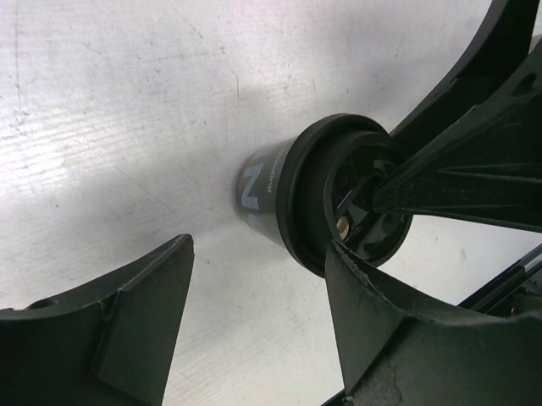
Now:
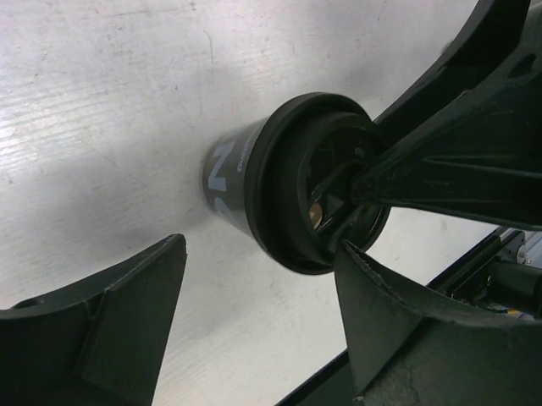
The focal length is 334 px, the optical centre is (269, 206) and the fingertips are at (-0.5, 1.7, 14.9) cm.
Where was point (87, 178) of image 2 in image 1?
[122, 204]
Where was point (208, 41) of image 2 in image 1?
[235, 80]
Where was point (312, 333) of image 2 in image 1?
[326, 358]
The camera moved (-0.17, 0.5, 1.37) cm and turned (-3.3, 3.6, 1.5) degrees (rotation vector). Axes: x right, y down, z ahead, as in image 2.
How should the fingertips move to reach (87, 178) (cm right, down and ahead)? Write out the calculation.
In image 1: (122, 204)
Lens distortion: small, but the parallax is too slight for a reliable depth
Depth ≈ 19.2 cm
Right of the camera = (x − centre x) × depth ÷ focal length = (87 − 269) × 19.2 ÷ 334 = -10.5 cm
Down from the camera = (y − centre y) × depth ÷ focal length = (178 − 206) × 19.2 ÷ 334 = -1.6 cm
Offset = (right, down, depth) − fingertips = (-10.5, -1.6, 19.2) − (-0.5, 1.7, 14.9) = (-10.0, -3.3, 4.3) cm
Is that point where the fingertips would close? no
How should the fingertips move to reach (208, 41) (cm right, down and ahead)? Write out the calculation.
In image 1: (235, 80)
Lens distortion: small
Without the rotation = (235, 80) rotated by (3.3, -3.6, -1.5) degrees = (209, 58)
Parallax in y = 58 − 41 = 17 px
Pixels from centre = 58 − 206 = -148 px
Depth = (focal length × move down − pixels from centre × move ahead) ÷ parallax = (334 × 0.5 − (-148) × 1.37) ÷ 17 = (167 − (-202.76)) ÷ 17 = 369.76 ÷ 17 = 21.8 cm
Right of the camera = (x − centre x) × depth ÷ focal length = (208 − 269) × 21.8 ÷ 334 = -4.0 cm
Down from the camera = (y − centre y) × depth ÷ focal length = (41 − 206) × 21.8 ÷ 334 = -10.8 cm
Offset = (right, down, depth) − fingertips = (-4.0, -10.8, 21.8) − (-0.5, 1.7, 14.9) = (-3.5, -12.5, 6.9) cm
Is that point where the fingertips would close? no
